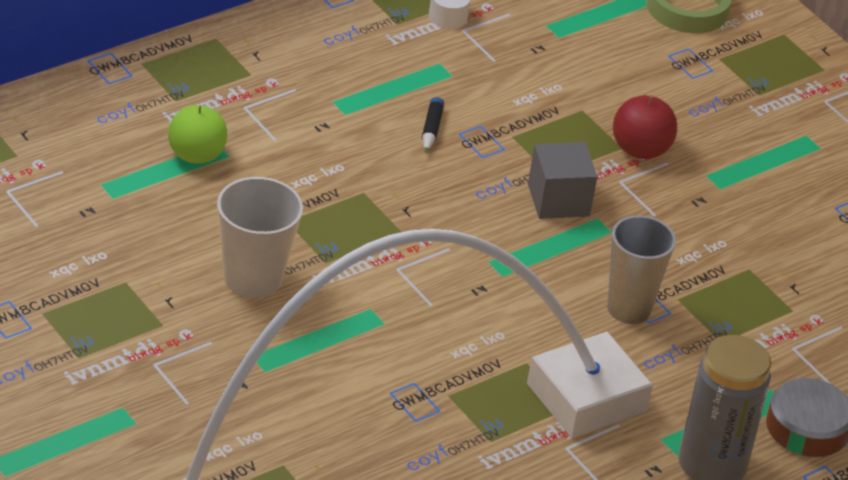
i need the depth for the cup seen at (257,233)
around 10.4 feet
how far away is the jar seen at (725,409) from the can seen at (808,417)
around 0.5 feet
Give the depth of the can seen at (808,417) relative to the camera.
around 10.4 feet
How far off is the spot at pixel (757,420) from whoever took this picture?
around 10.1 feet
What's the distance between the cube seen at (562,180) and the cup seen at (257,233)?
around 1.2 feet
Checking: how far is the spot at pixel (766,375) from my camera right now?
around 10.0 feet
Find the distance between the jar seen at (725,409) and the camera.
around 10.0 feet
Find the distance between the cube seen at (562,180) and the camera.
around 11.0 feet
